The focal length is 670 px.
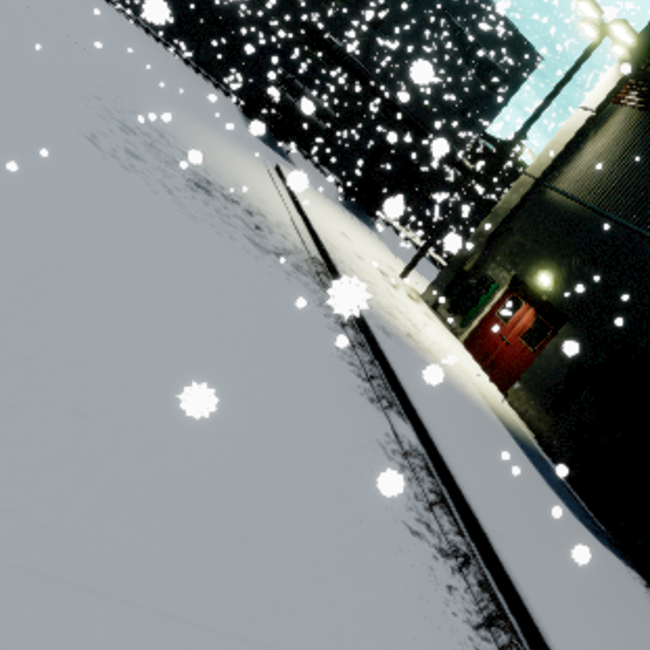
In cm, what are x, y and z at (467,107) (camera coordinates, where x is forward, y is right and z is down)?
(4339, 969, -1466)

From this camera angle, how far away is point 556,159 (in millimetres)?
18234

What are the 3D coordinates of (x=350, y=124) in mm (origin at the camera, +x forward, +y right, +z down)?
(42765, 1857, -12922)

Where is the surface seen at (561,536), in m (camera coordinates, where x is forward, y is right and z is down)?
(8.77, 3.23, 2.86)

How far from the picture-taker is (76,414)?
4.76 m

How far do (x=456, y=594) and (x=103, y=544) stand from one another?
3423mm

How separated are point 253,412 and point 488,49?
41.8m

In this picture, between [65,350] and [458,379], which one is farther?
[458,379]

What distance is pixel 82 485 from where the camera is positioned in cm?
423

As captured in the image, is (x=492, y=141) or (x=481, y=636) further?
(x=492, y=141)

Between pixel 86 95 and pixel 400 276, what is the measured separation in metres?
10.3

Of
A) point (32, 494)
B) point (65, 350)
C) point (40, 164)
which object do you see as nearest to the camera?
point (32, 494)

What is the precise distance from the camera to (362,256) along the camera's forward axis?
19.1 m

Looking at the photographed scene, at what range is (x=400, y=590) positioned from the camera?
5487 mm

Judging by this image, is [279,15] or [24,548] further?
[279,15]

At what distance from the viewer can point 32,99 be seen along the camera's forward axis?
10.7m

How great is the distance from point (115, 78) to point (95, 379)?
14.4 metres

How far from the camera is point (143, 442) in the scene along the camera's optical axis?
16.4 feet

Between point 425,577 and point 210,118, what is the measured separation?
21322 millimetres

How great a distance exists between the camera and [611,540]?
34.4 feet

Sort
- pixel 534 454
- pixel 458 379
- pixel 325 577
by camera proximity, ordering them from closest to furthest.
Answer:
1. pixel 325 577
2. pixel 534 454
3. pixel 458 379

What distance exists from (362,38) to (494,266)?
27634 mm

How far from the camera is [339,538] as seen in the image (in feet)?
18.3
